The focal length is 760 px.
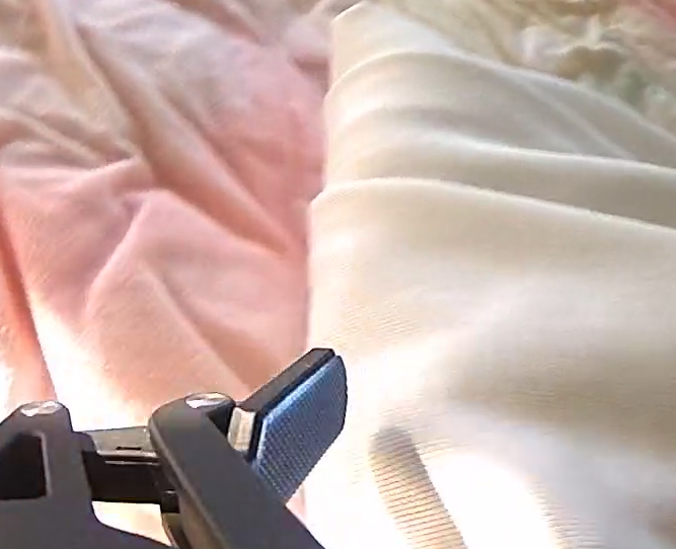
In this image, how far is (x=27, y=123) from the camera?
262 mm

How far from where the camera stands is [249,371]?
23.7 cm

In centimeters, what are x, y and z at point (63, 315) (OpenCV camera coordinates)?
(-8.6, 1.4, 22.4)

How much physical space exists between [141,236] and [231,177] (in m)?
0.055

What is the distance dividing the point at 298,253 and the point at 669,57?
1.284ft

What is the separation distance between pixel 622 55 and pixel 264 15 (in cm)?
27.8

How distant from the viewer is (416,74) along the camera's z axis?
29.5 centimetres

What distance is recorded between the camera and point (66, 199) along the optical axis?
0.249 metres

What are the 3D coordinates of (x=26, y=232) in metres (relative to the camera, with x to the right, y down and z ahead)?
(-0.104, -0.011, 0.236)

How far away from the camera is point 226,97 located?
0.317 meters

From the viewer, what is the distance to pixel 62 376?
0.215 metres

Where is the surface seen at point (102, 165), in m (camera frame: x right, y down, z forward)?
(-0.088, -0.037, 0.268)

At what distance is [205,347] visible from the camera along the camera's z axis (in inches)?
9.23

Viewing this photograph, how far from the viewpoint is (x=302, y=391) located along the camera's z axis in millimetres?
127

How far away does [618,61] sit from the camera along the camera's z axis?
50.1cm
